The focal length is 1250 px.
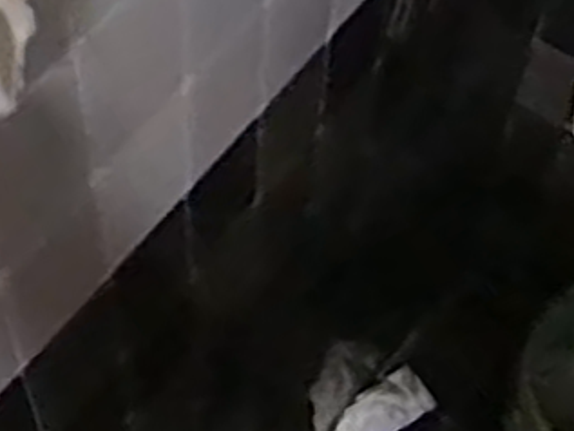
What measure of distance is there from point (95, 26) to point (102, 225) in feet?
0.48

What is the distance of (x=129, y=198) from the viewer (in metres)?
0.68

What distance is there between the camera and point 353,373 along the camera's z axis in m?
1.59

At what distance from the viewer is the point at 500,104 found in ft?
4.82

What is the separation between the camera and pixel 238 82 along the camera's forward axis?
71.7 cm

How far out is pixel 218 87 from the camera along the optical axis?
0.70 m

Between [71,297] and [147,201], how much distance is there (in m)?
0.07

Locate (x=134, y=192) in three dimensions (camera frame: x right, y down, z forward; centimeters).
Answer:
(-8.3, -1.2, 67.9)

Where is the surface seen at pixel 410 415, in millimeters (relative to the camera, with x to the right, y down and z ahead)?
(153, 251, 1593)

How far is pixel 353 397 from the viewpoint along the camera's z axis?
62.36 inches

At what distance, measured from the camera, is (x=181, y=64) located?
0.65m

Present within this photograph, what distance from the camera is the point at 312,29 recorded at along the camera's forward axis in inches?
30.68

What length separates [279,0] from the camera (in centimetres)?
70.7

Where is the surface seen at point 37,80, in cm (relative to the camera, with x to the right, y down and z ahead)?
(-11.0, -6.0, 54.7)
